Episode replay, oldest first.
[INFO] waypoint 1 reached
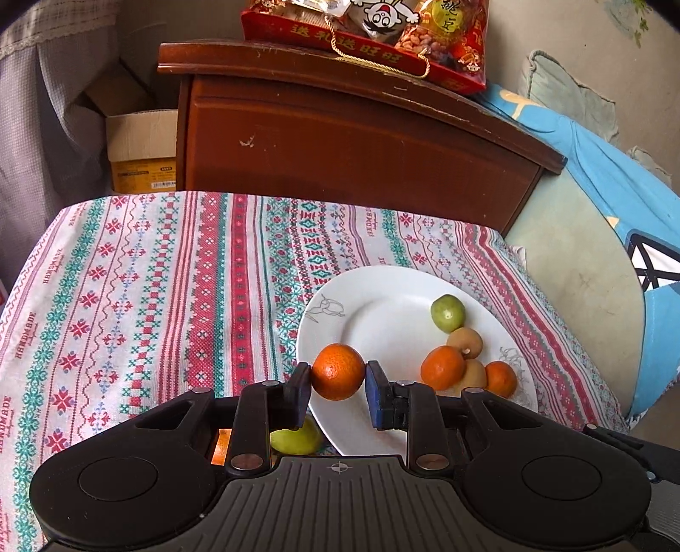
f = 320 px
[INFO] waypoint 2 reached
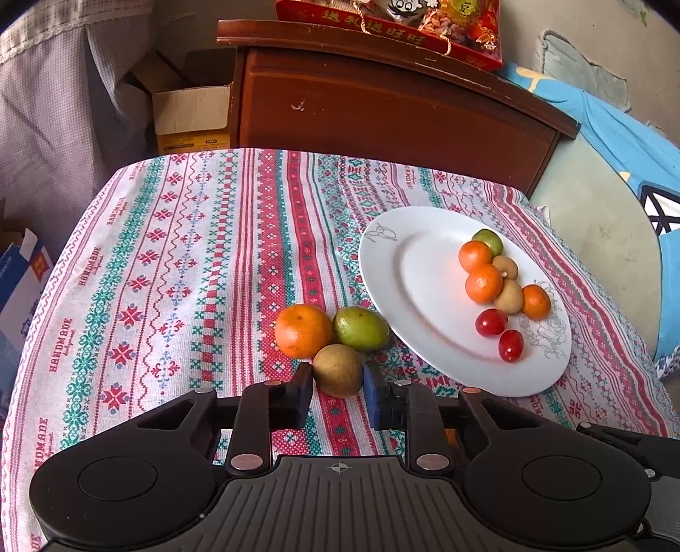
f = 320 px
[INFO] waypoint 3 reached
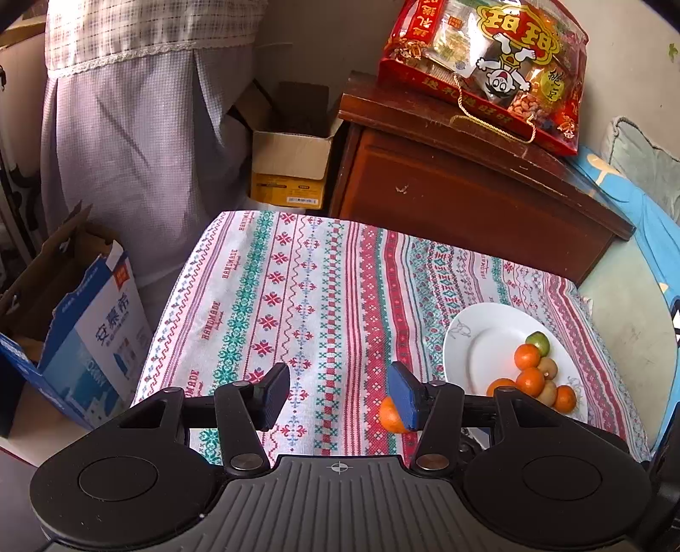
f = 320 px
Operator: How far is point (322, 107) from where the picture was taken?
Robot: The depth at point (322, 107) is 65.3 centimeters.
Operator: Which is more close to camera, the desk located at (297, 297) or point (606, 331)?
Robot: Comparing how far the desk located at (297, 297) and point (606, 331) are from the camera, the nearer is the desk located at (297, 297).
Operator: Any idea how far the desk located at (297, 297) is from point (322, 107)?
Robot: The 3D distance between the desk located at (297, 297) and point (322, 107) comes to 56.1 centimeters.
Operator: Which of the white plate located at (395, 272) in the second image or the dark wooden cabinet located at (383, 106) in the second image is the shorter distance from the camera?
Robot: Of the dark wooden cabinet located at (383, 106) in the second image and the white plate located at (395, 272) in the second image, the one nearer the lens is the white plate.
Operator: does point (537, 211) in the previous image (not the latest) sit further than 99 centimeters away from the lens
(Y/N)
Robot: N
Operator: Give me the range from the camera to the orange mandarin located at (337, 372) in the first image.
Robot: The depth of the orange mandarin located at (337, 372) in the first image is 13.7 centimeters.
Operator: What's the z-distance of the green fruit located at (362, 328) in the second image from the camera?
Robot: The distance between the camera and the green fruit located at (362, 328) in the second image comes out to 18.2 centimeters.
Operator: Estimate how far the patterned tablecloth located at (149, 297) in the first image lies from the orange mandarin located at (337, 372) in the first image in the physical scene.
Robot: The patterned tablecloth located at (149, 297) in the first image lies at a distance from the orange mandarin located at (337, 372) in the first image of about 16.3 centimeters.
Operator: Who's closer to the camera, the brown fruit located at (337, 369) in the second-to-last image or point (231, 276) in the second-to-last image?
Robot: Between the brown fruit located at (337, 369) in the second-to-last image and point (231, 276) in the second-to-last image, the one more in the foreground is the brown fruit located at (337, 369) in the second-to-last image.
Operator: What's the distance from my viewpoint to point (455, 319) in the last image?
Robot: The picture puts point (455, 319) in the last image at a depth of 31.1 centimeters.
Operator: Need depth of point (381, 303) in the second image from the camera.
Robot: Measured from the camera, point (381, 303) in the second image is 19.8 centimeters away.
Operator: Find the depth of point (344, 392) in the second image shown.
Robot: As far as I can tell, point (344, 392) in the second image shown is 16.1 centimeters from the camera.
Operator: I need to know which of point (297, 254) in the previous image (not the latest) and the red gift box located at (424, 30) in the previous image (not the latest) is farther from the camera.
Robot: Between point (297, 254) in the previous image (not the latest) and the red gift box located at (424, 30) in the previous image (not the latest), the more distant from the lens is the red gift box located at (424, 30) in the previous image (not the latest).
